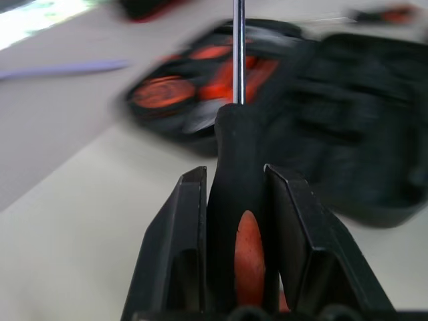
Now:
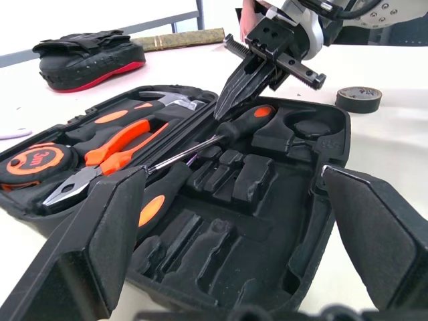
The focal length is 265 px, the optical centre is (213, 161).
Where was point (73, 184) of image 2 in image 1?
[203, 117]
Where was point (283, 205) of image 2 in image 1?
[388, 138]
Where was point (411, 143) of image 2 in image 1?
out of view
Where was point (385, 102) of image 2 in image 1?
out of view
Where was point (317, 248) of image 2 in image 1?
out of view
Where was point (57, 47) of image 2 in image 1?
out of view
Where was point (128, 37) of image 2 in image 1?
out of view
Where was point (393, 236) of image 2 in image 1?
on the gripper
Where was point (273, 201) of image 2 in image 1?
[378, 135]
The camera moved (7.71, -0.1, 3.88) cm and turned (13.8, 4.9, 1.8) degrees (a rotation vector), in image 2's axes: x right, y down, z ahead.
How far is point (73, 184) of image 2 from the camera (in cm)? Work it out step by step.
Same point in image 1: (203, 117)
Lens distortion: small
Corrected for the turn = (203, 117) rotated by (-13.8, -4.9, -1.8) degrees = (180, 182)
Disparity in x = 180 - 73 = 107 px
Pixels from centre = 180 - 213 = -33 px
Depth = (focal length · move right - pixels from centre · move ahead) / disparity = (265 · 7.71 - (-33) · 3.88) / 107 = (2043.15 - (-128.04)) / 107 = 2171.19 / 107 = 20.3 cm
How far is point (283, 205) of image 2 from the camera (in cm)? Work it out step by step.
Same point in image 1: (388, 138)
Lens distortion: small
Corrected for the turn = (388, 138) rotated by (-13.8, -4.9, -1.8) degrees = (358, 197)
Disparity in x = 358 - 283 = 75 px
Pixels from centre = 358 - 213 = 145 px
Depth = (focal length · move right - pixels from centre · move ahead) / disparity = (265 · 7.71 - 145 · 3.88) / 75 = (2043.15 - 562.6) / 75 = 1480.55 / 75 = 19.7 cm
